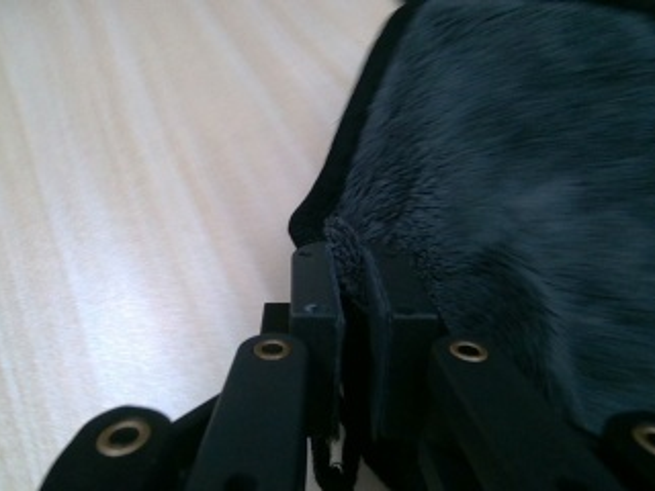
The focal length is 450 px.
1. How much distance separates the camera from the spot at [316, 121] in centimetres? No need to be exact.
16 centimetres
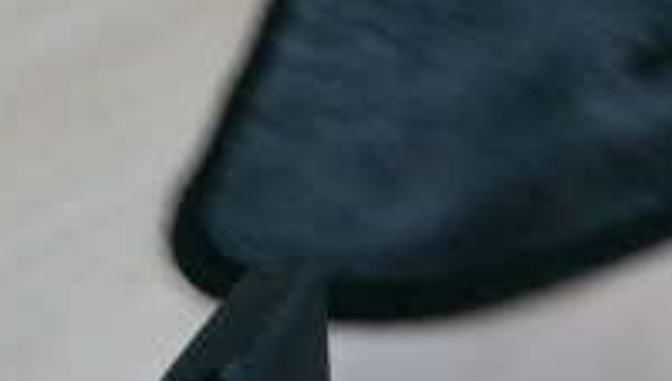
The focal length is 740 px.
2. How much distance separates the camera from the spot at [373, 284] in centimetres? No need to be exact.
16 centimetres
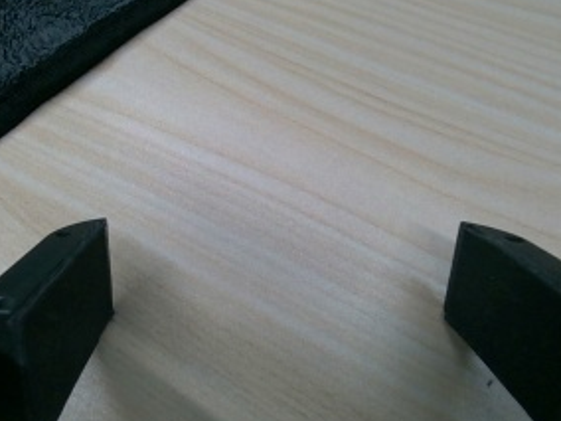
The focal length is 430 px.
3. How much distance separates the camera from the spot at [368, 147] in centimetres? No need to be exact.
13 centimetres
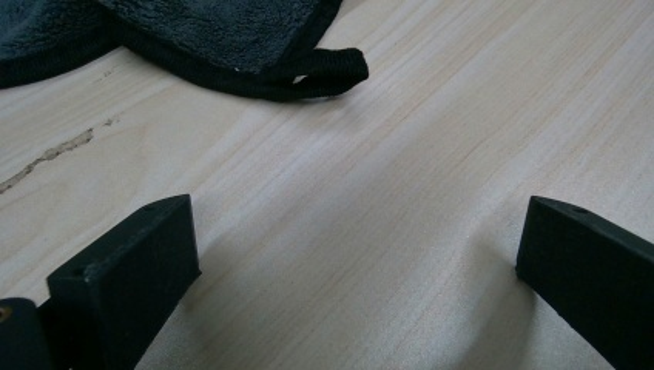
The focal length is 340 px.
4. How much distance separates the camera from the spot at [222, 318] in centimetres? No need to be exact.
9 centimetres
